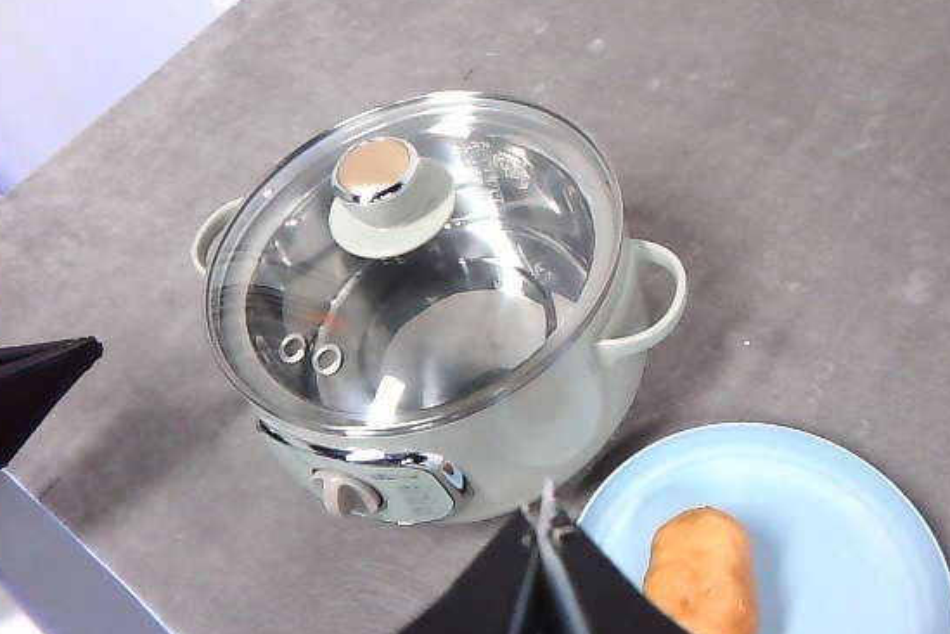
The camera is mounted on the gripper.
[request] The lid wider than 60 centimeters? True or false?
[reply] false
[request] Could you work out how the orange-brown potato at (698, 581) must move to reach the lid at (395, 213), in terms of the camera's left/right, up/down and forward/back? Answer in cm. Count left and down and forward as positive.
[reply] (+15.2, -18.5, +1.0)
[request] From the camera's view, to reach the orange-brown potato, which way must the plate at (852, 577) travel horizontally?
[reply] left
[request] The plate at (852, 577) is the goal: which vertical direction on screen gets the lid there?
[reply] down
